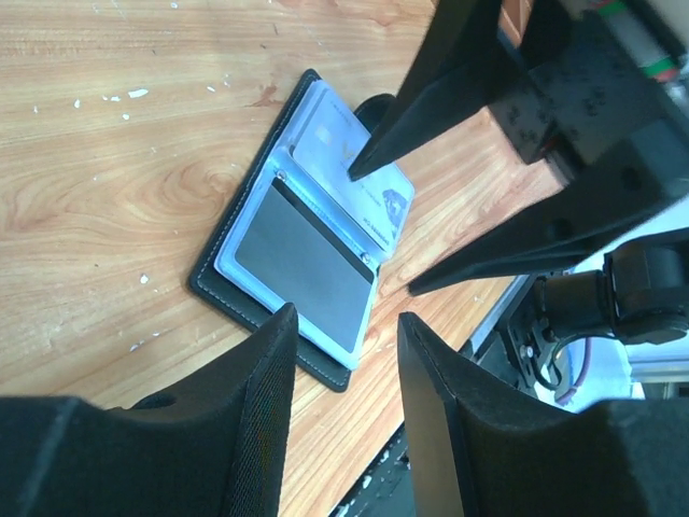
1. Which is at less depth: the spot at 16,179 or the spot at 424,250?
The spot at 16,179
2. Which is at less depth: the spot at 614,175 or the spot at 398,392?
The spot at 614,175
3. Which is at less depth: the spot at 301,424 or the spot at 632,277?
The spot at 301,424
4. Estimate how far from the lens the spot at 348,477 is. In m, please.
0.238 metres
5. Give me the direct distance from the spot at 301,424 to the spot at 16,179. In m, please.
0.154 metres
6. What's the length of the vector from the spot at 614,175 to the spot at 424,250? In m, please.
0.203 metres
